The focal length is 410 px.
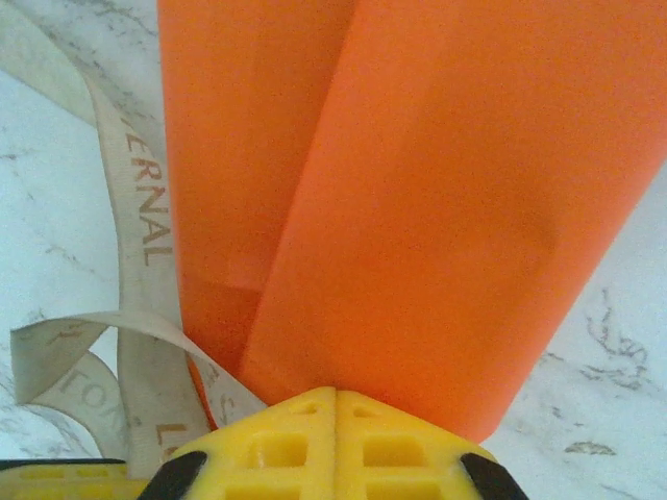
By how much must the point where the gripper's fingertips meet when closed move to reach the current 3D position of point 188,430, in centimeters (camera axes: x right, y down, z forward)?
(-4.3, 1.5, 2.5)

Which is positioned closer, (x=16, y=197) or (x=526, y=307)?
(x=526, y=307)

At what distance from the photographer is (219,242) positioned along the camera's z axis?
103mm

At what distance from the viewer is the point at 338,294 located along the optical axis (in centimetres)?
8.8

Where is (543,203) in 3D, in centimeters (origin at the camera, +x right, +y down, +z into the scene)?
(3.8, -0.9, 7.4)

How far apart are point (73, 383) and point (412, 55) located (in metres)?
0.140

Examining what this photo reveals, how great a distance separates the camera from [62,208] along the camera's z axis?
16.1 centimetres

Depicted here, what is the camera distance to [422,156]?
0.250ft

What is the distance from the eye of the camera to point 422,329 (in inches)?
3.36

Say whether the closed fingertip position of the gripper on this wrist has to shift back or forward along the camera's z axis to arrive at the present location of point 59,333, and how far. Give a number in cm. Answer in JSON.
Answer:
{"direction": "forward", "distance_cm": 2.2}

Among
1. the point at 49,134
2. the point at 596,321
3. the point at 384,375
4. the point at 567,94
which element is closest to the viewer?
the point at 567,94

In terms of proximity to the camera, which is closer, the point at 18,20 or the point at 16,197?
the point at 18,20

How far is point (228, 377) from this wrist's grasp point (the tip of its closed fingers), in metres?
0.030

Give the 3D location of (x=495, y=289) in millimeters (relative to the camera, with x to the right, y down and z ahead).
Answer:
(32, 7, 80)

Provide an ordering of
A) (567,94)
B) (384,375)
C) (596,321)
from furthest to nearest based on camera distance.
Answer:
(596,321) > (384,375) > (567,94)

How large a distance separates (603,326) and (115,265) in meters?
0.175

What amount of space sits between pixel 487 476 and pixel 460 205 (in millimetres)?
45

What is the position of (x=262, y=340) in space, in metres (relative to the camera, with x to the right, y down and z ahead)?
(-0.017, 0.021, 0.100)

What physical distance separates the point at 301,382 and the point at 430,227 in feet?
0.158

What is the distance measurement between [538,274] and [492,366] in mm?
22

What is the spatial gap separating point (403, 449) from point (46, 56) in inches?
6.79

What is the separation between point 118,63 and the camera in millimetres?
140

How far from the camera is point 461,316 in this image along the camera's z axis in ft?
0.272

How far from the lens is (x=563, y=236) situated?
0.075 m

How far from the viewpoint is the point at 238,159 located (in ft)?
0.313

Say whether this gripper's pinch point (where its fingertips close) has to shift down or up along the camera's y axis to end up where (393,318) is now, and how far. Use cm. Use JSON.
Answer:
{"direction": "up", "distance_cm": 2.2}

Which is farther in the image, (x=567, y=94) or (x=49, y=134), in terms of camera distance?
(x=49, y=134)
